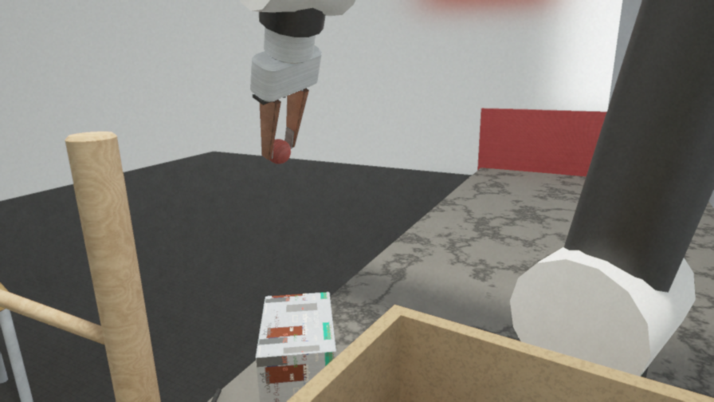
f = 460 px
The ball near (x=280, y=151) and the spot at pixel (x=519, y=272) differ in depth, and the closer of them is the ball near (x=280, y=151).
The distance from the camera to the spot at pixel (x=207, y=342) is 75 in.
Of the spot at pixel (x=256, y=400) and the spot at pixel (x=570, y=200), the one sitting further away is the spot at pixel (x=570, y=200).
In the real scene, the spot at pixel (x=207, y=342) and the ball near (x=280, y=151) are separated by 56 in, point to point.
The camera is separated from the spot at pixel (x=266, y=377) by 14 in.
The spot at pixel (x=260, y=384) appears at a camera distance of 14 in.
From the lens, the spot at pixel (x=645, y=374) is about 15 in away.
